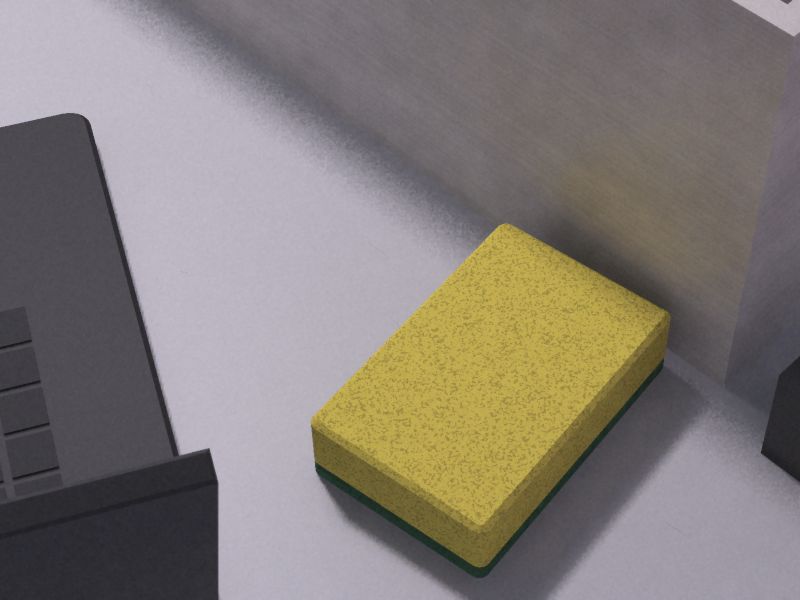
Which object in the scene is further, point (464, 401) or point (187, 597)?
point (464, 401)

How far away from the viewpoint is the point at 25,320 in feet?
2.172

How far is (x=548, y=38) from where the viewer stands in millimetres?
608

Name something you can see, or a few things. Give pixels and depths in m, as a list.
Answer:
- sponge (490, 397): 0.615 m

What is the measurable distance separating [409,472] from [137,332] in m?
0.124

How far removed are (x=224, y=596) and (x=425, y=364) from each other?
10.3cm

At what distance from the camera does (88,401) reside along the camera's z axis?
0.640 metres

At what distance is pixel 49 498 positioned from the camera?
387 millimetres

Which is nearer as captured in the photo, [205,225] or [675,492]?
[675,492]

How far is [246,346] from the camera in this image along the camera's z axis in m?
0.669

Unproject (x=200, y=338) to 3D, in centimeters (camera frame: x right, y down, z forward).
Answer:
(-7.3, 1.4, 67.2)

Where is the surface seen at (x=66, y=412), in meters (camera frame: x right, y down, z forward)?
(-0.116, 0.039, 0.637)

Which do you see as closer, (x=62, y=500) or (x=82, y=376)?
(x=62, y=500)

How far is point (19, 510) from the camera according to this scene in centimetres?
38.6

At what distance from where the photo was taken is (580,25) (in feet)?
1.938

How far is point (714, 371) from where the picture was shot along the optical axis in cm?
65.1

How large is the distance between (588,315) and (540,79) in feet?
0.274

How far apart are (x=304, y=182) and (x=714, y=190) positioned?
0.191 meters
